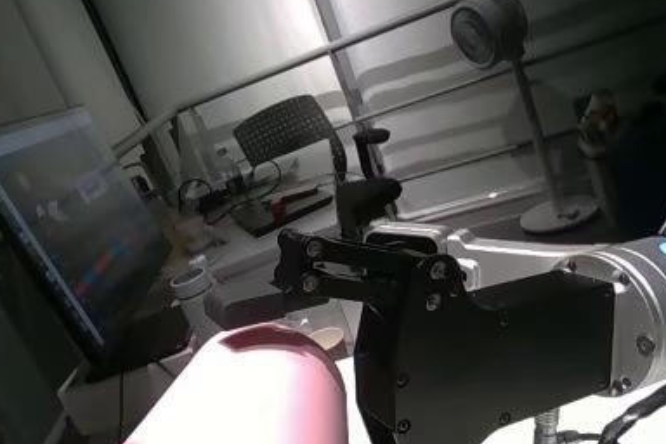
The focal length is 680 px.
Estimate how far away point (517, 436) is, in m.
0.556
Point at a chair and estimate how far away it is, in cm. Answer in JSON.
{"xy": [288, 134], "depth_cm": 281.8}
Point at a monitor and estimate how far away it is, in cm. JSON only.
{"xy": [73, 238], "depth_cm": 107.8}
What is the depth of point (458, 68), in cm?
309.3
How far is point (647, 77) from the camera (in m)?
2.943
